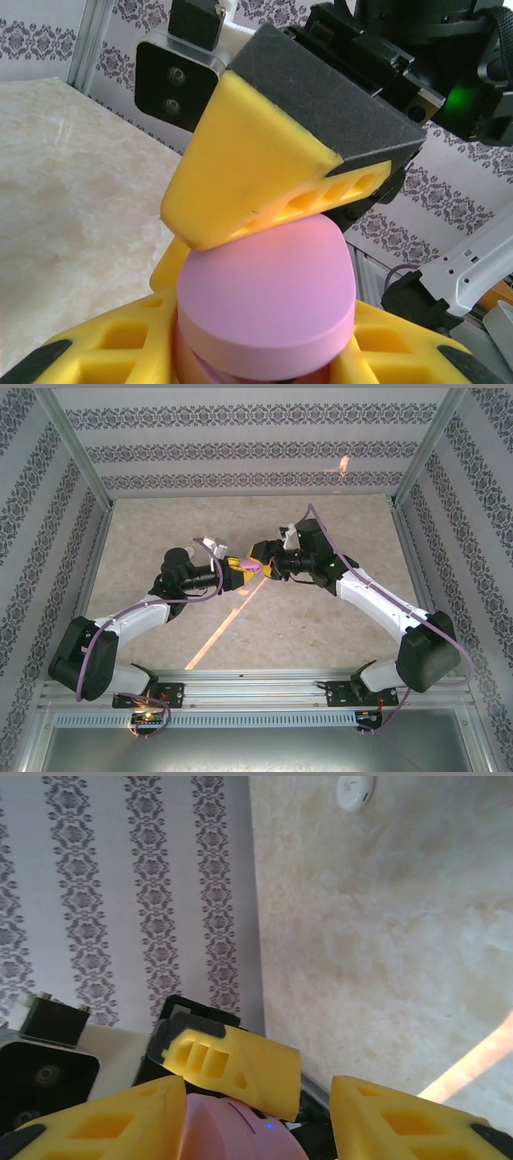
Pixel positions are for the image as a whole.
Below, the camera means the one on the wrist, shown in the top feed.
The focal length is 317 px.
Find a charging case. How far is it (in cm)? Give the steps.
Location: (268, 280)
Edges: (179, 333), (354, 283)
Size in pixels = √((354 − 179)² + (333 − 283)²) = 182 px
True size ≈ 3.9 cm
Distance = focal length × true size / size in pixels = 317 × 3.9 / 182 = 6.8 cm
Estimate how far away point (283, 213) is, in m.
0.08
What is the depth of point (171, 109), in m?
0.16
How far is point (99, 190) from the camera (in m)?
0.47
